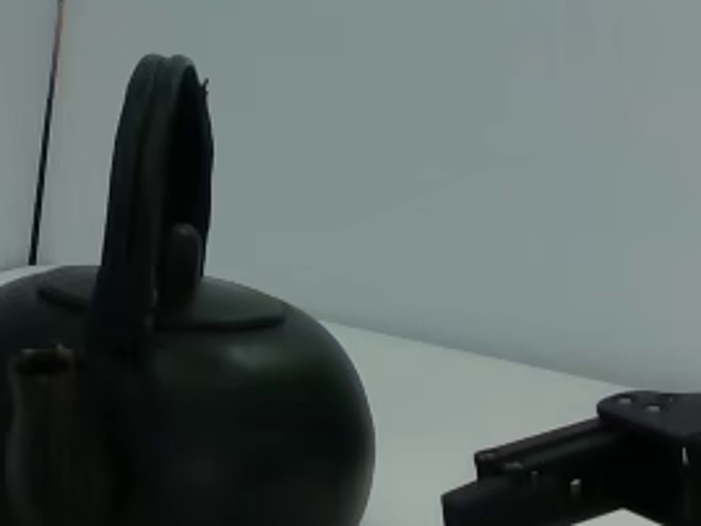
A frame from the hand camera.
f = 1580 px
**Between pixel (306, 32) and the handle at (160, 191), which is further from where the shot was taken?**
pixel (306, 32)

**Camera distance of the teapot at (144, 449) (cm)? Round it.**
~41 centimeters

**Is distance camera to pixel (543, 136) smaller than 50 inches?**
yep

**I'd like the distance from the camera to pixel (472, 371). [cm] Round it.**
~83 centimeters

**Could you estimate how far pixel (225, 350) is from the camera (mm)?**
~430 millimeters

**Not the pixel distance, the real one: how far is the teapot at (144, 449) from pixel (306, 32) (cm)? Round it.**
~49 centimeters

